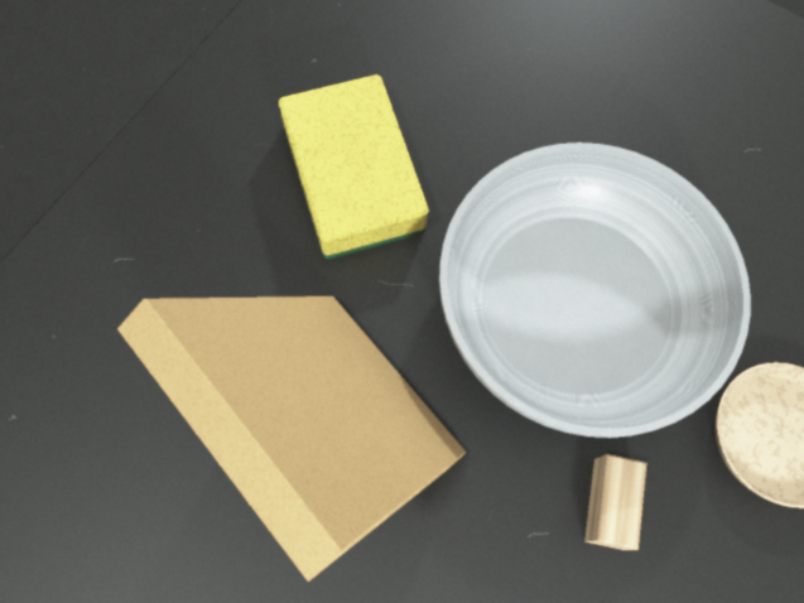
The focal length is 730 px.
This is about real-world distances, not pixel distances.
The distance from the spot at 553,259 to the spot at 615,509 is 6.4 inches.
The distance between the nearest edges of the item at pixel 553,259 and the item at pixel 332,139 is 0.8 inches.
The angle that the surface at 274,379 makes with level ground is 61 degrees.
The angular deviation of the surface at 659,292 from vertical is 89 degrees.
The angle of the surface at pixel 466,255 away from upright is 42 degrees.
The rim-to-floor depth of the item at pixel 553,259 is 1.7 inches.
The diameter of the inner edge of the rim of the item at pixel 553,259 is 6.9 inches.
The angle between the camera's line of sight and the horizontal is 71 degrees.
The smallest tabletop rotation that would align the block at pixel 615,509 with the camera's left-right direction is 78 degrees.
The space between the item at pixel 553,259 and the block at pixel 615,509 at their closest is 0.5 inches.
